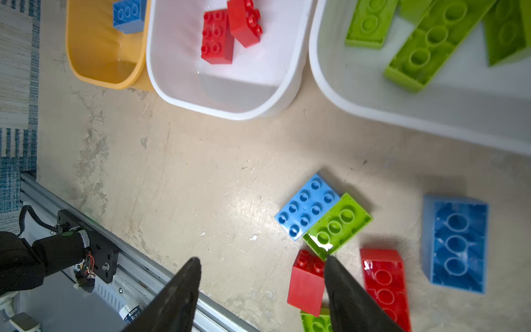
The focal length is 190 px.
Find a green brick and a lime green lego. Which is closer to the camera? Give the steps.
Green brick: pixel (347, 217), depth ≈ 18.1 cm
Lime green lego: pixel (375, 12), depth ≈ 15.8 cm
Comparison: 15.8 < 18.1
Closer to the camera: lime green lego
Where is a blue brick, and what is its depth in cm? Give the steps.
Pixel: (456, 218)
Edge pixels: (452, 287), (457, 197)
Size in pixels = √((457 − 452)² + (287 − 197)²) = 90 px
Real size ≈ 6.5 cm
Distance = focal length × real size / size in pixels = 190 × 6.5 / 90 = 13.7 cm
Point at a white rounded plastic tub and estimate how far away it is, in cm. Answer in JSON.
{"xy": [473, 105], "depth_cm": 14.7}
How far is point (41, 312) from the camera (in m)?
0.479
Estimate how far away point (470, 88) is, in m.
0.148
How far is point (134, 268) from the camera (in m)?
0.331
